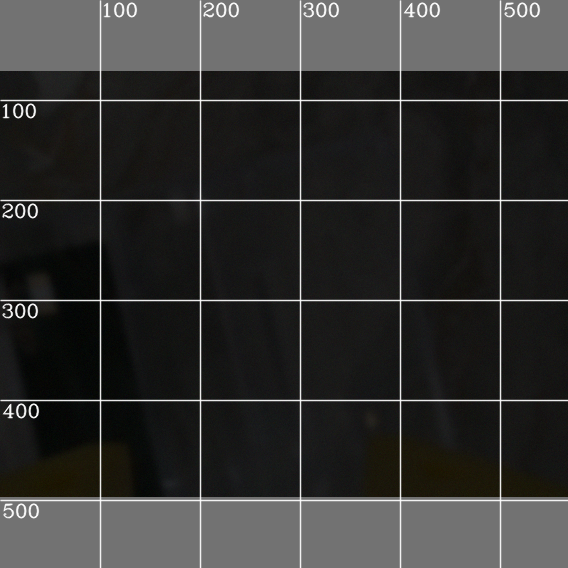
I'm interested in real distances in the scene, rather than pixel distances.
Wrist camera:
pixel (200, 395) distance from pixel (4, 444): 6cm
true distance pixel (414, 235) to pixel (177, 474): 11cm
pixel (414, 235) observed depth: 24cm
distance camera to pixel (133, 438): 18cm
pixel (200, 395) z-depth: 23cm
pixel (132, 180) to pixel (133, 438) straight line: 8cm
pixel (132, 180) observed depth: 22cm
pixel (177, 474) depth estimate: 23cm
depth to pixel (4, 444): 21cm
